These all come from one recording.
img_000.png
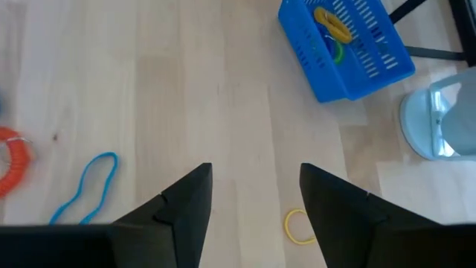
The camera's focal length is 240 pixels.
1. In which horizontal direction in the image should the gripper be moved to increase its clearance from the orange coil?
right
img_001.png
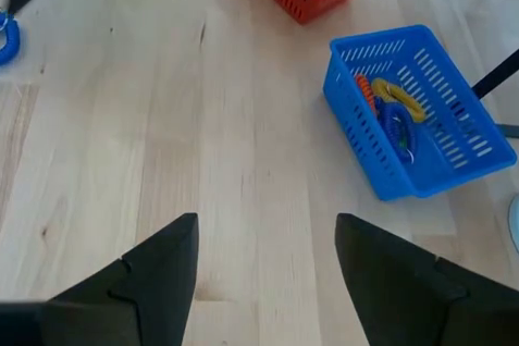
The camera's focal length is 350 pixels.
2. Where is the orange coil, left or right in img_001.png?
right
